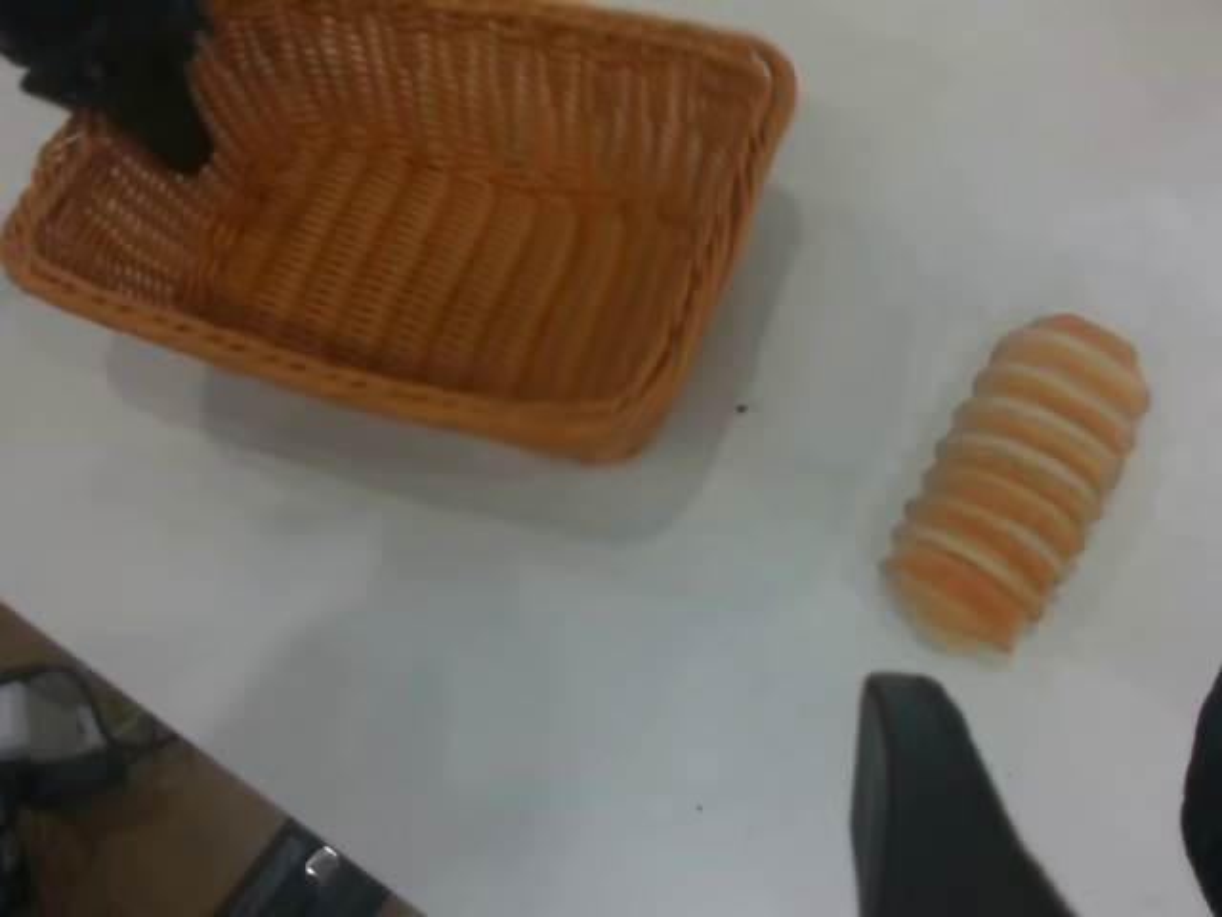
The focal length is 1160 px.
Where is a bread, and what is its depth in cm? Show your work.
Location: (1016, 480)
Edges: (940, 443), (1095, 524)
Size in pixels = √((1095 − 940)² + (524 − 443)²) = 175 px
Real size ≈ 6.3 cm
Distance = focal length × real size ÷ size in pixels = 1160 × 6.3 ÷ 175 = 41.8 cm
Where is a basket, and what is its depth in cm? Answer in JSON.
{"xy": [440, 209], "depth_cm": 57.2}
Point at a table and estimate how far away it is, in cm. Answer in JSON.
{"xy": [575, 631], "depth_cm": 47.0}
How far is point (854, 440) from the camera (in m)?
0.494
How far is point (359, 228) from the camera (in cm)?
57.3
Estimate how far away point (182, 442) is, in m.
0.539
